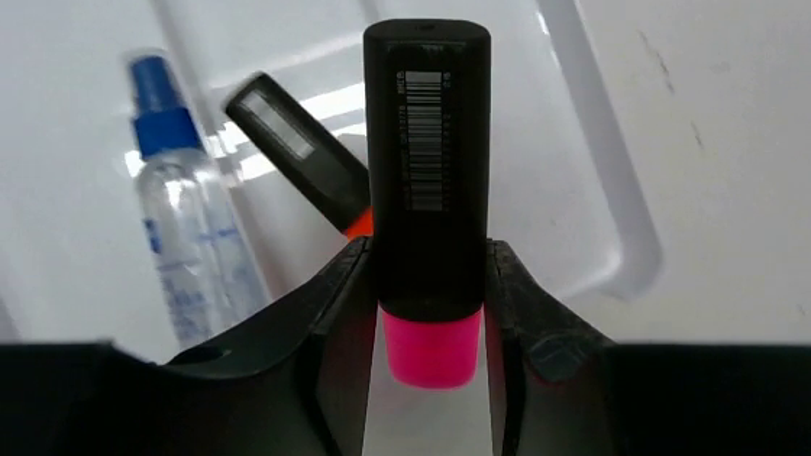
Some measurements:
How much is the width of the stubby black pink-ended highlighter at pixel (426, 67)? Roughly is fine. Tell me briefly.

I'd put it at 26 millimetres.

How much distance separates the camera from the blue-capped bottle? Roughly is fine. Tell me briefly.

I'd say 217 millimetres.

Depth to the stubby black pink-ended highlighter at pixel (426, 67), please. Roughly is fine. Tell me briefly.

About 113 millimetres.

